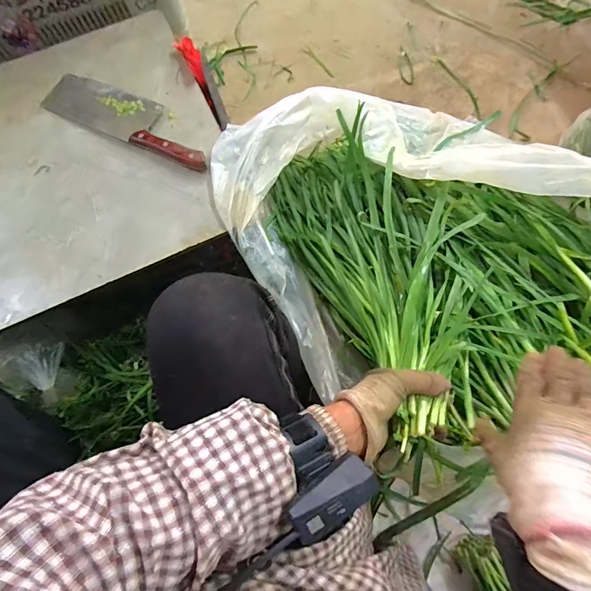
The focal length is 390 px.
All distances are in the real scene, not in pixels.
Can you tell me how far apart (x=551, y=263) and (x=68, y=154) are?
69.0 cm

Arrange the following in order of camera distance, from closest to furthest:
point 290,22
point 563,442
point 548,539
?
point 548,539
point 563,442
point 290,22

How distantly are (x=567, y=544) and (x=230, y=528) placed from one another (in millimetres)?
227

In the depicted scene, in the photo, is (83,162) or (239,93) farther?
(239,93)

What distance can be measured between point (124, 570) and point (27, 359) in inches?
17.81

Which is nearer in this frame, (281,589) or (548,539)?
(548,539)

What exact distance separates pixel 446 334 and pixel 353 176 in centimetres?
29.5

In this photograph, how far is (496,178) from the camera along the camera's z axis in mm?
478

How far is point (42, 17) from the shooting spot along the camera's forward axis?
67.3 centimetres

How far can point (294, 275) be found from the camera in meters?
0.564

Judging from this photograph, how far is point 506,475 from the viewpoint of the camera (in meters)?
0.319

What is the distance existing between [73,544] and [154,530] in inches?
1.71

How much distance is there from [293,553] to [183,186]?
17.96 inches

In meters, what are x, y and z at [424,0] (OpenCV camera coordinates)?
(0.350, -0.800, 1.013)

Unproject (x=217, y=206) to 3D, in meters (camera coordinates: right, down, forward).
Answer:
(-0.107, -0.123, 0.530)

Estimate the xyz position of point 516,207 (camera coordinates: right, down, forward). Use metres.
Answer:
(0.321, -0.129, 0.549)

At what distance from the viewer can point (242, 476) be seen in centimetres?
27.8

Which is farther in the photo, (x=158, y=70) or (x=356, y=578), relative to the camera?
(x=158, y=70)

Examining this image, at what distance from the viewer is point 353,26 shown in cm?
100.0

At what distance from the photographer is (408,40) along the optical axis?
98.4 cm

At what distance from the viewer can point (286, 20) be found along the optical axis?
1023 mm

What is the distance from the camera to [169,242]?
53.8 cm

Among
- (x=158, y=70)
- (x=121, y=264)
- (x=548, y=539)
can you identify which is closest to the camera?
(x=548, y=539)
